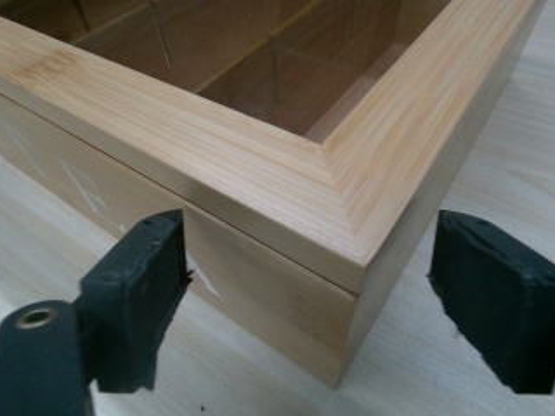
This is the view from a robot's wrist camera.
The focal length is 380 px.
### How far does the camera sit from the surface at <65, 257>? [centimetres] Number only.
17.7

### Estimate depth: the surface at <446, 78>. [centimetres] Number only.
8.6

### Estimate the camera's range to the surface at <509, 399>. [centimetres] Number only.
12.9

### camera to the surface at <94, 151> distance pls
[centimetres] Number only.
9.4

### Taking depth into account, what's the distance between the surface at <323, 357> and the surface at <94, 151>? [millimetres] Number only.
87

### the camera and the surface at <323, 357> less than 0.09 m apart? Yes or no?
no

